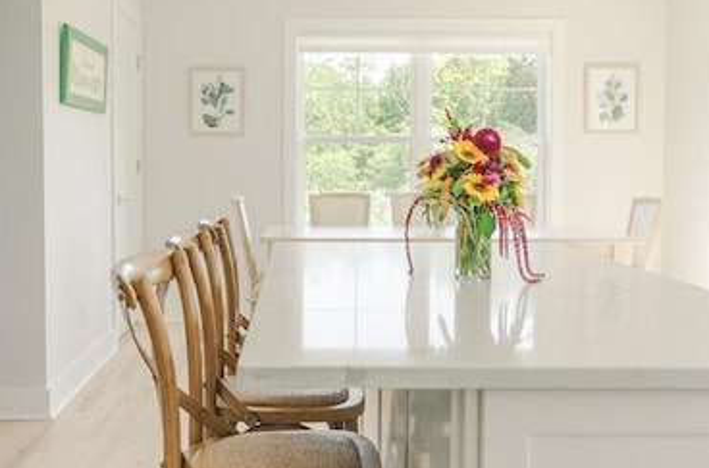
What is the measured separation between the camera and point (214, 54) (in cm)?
625

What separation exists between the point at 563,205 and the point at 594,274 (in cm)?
427

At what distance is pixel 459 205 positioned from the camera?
2.24 meters

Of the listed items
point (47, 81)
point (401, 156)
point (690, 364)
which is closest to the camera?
point (690, 364)

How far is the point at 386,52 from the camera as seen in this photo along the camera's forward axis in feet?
21.1

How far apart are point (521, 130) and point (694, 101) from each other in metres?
1.20

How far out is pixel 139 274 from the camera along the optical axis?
4.69ft

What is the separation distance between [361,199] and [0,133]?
2.42 metres

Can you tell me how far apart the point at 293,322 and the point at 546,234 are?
3099mm

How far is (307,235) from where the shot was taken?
4.08 metres

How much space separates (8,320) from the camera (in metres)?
3.82

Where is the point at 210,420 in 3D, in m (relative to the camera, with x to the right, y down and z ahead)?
(-0.29, 0.37, 1.75)

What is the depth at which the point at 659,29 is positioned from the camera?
254 inches

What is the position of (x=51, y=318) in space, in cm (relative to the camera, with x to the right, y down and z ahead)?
(-136, 38, 392)

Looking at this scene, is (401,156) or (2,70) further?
(401,156)

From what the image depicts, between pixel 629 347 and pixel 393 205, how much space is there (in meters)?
4.16

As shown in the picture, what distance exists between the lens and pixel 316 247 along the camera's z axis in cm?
330

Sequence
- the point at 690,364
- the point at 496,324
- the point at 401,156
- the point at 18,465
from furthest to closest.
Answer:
the point at 401,156
the point at 18,465
the point at 496,324
the point at 690,364

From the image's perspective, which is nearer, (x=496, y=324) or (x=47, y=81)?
(x=496, y=324)

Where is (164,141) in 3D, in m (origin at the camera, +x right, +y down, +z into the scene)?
(-1.36, -0.66, 6.25)

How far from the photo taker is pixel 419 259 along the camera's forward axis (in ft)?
9.30

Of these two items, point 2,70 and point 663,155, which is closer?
point 2,70

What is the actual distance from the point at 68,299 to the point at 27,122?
937 millimetres
